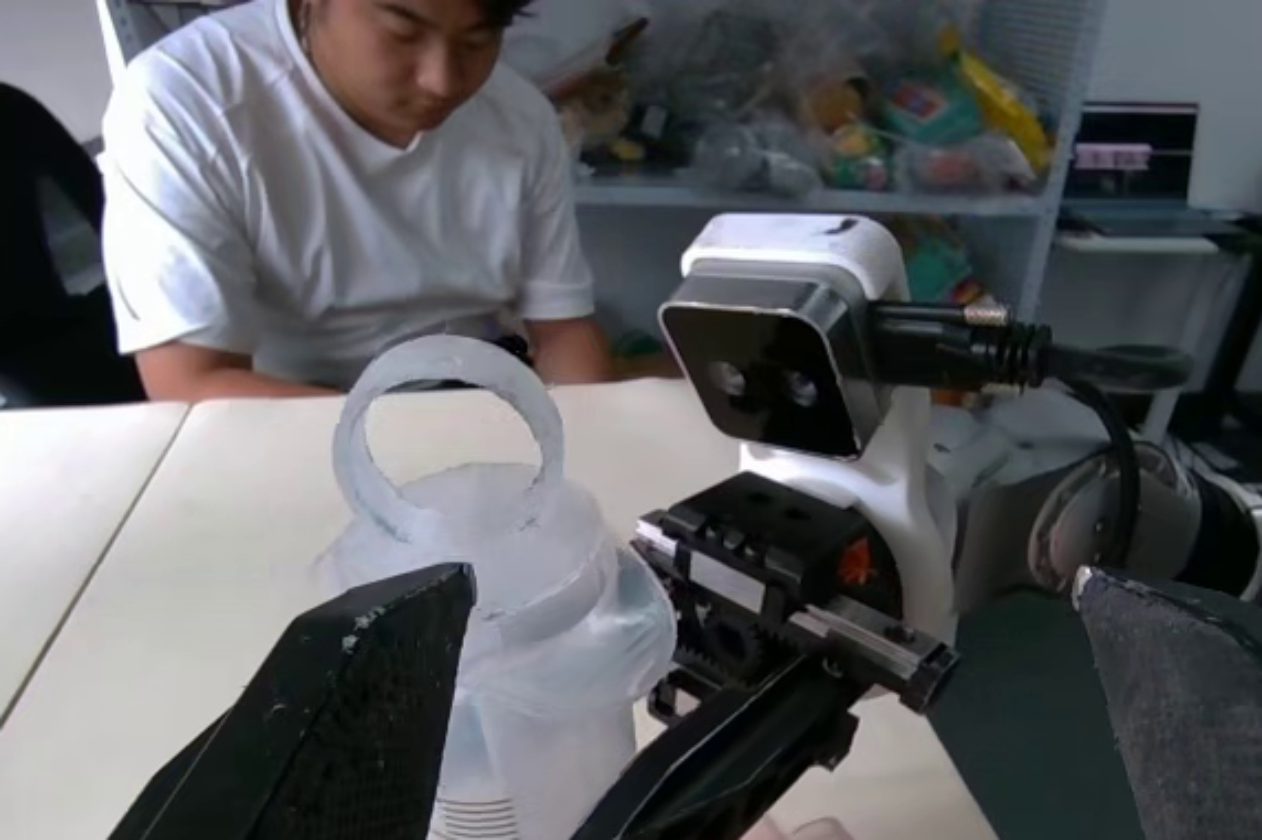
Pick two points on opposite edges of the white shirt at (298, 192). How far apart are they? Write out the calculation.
Actual span: about 45.1 cm
Endpoints: (107, 192), (570, 192)
Span in the image = 570 - 107 = 463 px
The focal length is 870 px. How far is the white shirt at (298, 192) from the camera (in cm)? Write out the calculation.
Depth = focal length * actual span / span in the image = 870 * 45.1 / 463 = 84.7 cm
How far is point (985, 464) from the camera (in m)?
0.240
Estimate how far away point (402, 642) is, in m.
0.082
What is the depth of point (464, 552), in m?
0.128
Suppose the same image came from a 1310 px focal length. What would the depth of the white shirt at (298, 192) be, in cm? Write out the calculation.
Depth = focal length * actual span / span in the image = 1310 * 45.1 / 463 = 127.6 cm
